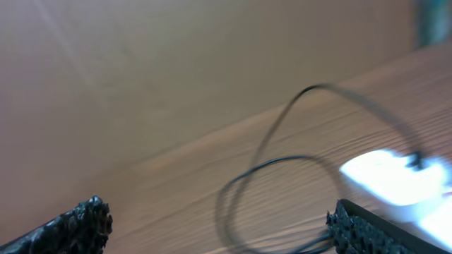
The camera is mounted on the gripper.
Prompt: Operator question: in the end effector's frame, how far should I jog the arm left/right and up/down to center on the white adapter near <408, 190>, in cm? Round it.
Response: right by 17 and down by 7

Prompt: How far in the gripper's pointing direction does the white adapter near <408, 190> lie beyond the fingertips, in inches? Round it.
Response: 4

